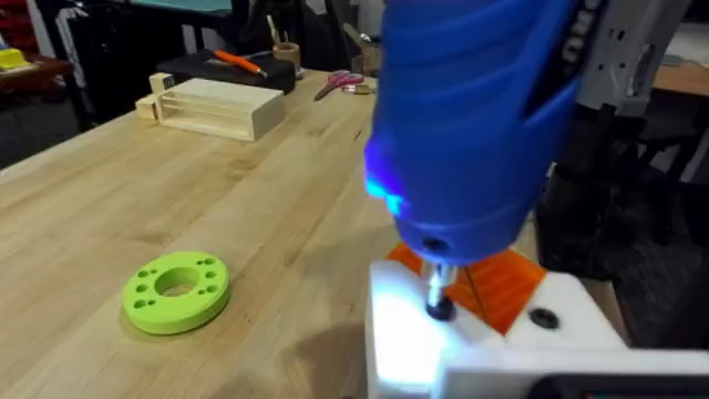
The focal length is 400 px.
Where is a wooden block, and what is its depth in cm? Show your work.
Position in the image: (219, 109)
Edges: (158, 99), (283, 118)
Size in pixels = √((283 - 158)² + (118 - 99)²) = 126 px
Real size ≈ 21.0 cm
Distance from the camera = focal length · real size / size in pixels = 400 · 21.0 / 126 = 66.7 cm
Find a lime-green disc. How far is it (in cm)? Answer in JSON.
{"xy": [175, 292], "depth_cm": 37.1}
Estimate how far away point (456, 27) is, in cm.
9.4
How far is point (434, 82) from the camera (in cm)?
10.1
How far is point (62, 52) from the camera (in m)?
2.17
